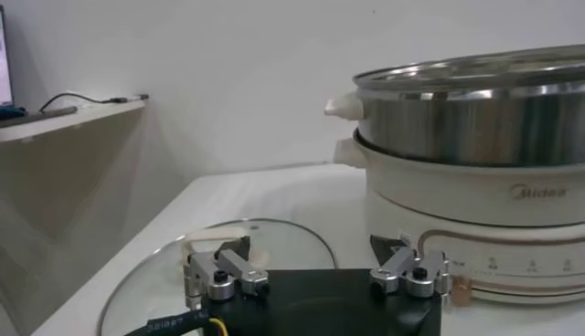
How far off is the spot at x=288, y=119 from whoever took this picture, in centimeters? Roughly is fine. 73 centimeters
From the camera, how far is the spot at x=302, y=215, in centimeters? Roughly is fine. 53 centimeters
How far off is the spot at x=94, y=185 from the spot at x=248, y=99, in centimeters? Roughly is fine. 52 centimeters
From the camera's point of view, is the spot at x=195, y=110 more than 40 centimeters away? yes
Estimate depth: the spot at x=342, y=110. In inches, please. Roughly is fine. 14 inches
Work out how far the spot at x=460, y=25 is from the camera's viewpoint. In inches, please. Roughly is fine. 24 inches
